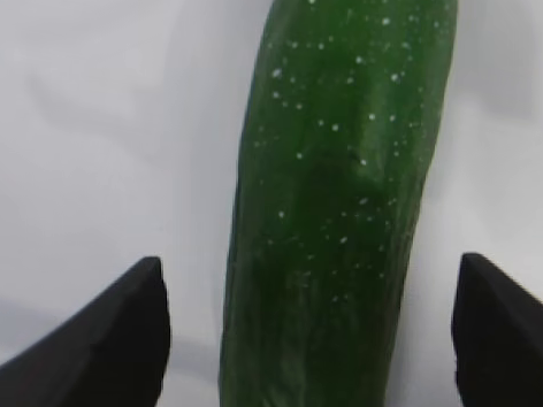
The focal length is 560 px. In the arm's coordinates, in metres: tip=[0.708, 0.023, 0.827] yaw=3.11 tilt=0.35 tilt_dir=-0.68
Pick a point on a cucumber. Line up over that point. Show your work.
Cucumber: at (339, 208)
Where the gripper would land: (309, 290)
Gap right in the image ≈ 0.006 m
Gap up in the image ≈ 0.018 m
Image right, in the arm's axes = (cos(yaw), sin(yaw)) = (cos(3.11), sin(3.11)) = (-1.000, 0.032)
Image up, in the arm's axes = (-sin(yaw), cos(yaw)) = (-0.032, -1.000)
Move = gap right × image right + gap up × image up = 0.006 × (-1.000, 0.032) + 0.018 × (-0.032, -1.000) = (-0.007, -0.018) m
New position = tip + move = (0.708, 0.023) + (-0.007, -0.018) = (0.701, 0.005) m
Length of the move = √((-0.007)² + (-0.018)²) = 0.019 m
Lined up before moving (within 0.02 m)? 0.019 < 0.02, so yes
